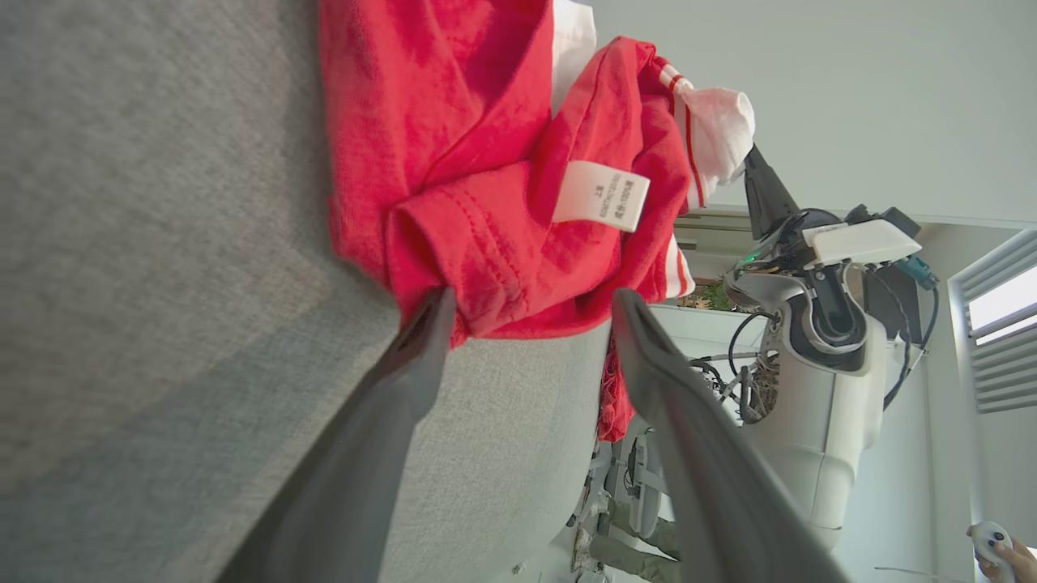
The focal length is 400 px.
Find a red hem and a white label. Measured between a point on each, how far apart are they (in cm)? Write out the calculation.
Red hem: pixel (486, 268), depth ≈ 10.3 cm
White label: pixel (600, 195), depth ≈ 12.8 cm
Offset across the image ≈ 4.2 cm
Depth offset = 12.8 - 10.3 = 2.5 cm
Distance = √(offset across the image² + depth offset²) = √(4.2² + 2.5²) = 4.9 cm
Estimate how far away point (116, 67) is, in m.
0.05
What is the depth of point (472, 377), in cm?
17.7
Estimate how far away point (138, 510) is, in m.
0.07
